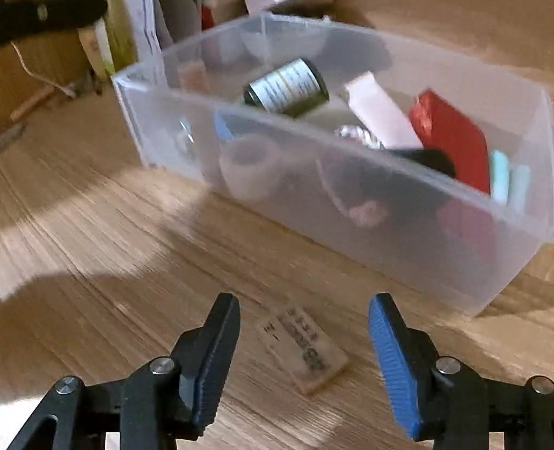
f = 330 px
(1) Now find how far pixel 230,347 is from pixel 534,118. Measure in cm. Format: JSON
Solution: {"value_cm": 24.4}
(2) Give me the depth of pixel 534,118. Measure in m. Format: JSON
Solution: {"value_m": 0.177}
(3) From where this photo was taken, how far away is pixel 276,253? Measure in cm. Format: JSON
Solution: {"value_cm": 18.2}
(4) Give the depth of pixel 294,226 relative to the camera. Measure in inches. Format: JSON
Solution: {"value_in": 7.4}
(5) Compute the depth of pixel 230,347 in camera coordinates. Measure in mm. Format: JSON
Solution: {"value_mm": 97}
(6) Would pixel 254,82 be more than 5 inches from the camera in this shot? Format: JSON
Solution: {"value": true}
